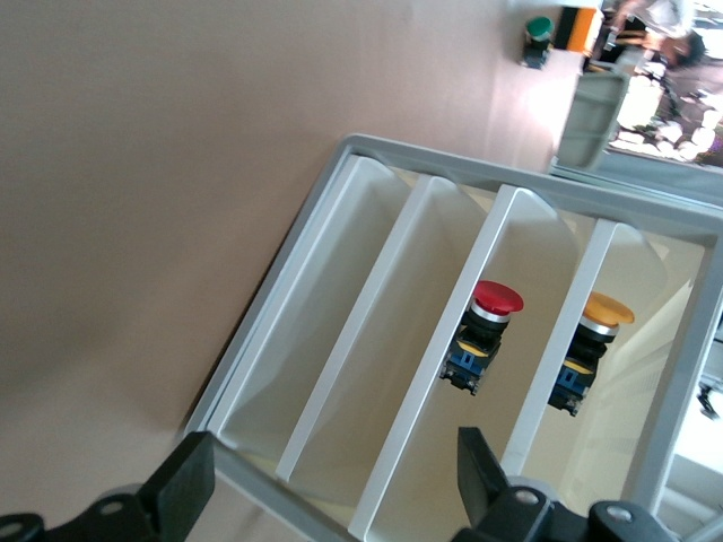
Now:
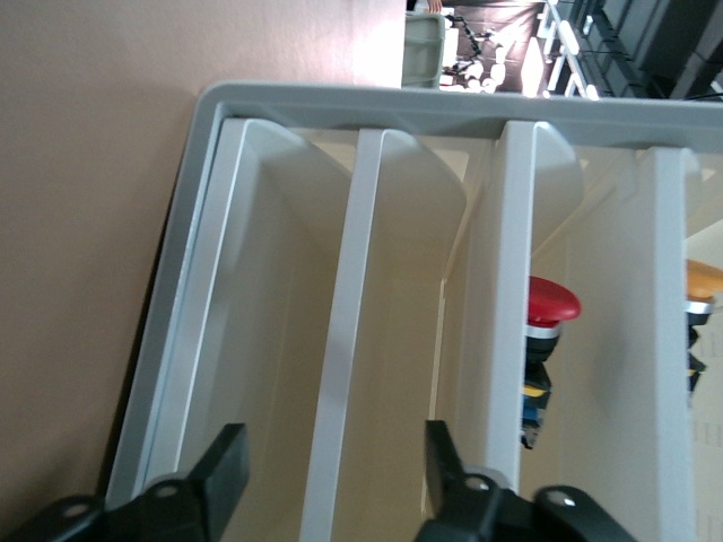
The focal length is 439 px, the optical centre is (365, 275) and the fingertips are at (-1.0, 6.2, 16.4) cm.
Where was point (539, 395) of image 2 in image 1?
[481, 357]
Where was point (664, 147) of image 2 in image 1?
[607, 220]
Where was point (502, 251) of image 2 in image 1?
[469, 258]
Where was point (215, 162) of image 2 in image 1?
[336, 179]
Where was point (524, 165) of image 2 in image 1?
[500, 214]
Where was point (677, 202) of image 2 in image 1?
[599, 256]
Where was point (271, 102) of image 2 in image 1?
[379, 149]
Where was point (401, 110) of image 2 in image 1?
[447, 166]
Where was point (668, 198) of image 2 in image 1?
[594, 252]
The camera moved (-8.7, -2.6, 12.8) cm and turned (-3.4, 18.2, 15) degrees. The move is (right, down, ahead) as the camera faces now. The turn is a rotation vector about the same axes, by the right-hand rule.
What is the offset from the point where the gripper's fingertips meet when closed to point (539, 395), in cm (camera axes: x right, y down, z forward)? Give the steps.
Same point in image 1: (481, 357)
Lens distortion: small
Corrected for the turn = (481, 357) rotated by (3.4, -18.2, -15) degrees = (353, 314)
Shift in x = 353 - 539 = -186 px
Pixels from centre = 353 - 365 = -12 px
Depth = (focal length * move right - pixels from centre * move ahead) / shift = (439 * (-8.7) - (-12) * 12.8) / (-186) = (-3819.3 - (-153.6)) / (-186) = -3665.7 / (-186) = 19.7 cm
Right of the camera = (x - centre x) * depth / focal length = (539 - 365) * 19.7 / 439 = 7.8 cm
Down from the camera = (y - centre y) * depth / focal length = (395 - 275) * 19.7 / 439 = 5.4 cm
Offset = (right, down, depth) - fingertips = (7.8, 5.4, 19.7) - (-1.0, 6.2, 16.4) = (8.8, -0.8, 3.3) cm
Between the fingers? no
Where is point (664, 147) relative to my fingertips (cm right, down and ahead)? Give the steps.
Same point in image 1: (607, 220)
Lens distortion: small
Corrected for the turn = (607, 220) rotated by (3.4, -18.2, -15) degrees = (428, 162)
Shift in x = 428 - 664 = -236 px
Pixels from centre = 428 - 365 = 63 px
Depth = (focal length * move right - pixels from centre * move ahead) / shift = (439 * (-8.7) - 63 * 12.8) / (-236) = (-3819.3 - 806.4) / (-236) = -4625.7 / (-236) = 19.6 cm
Right of the camera ≈ 13.5 cm
Down from the camera ≈ -5.8 cm
Offset = (right, down, depth) - fingertips = (13.5, -5.8, 19.6) - (-1.0, 6.2, 16.4) = (14.5, -12.0, 3.2) cm
Between the fingers? no
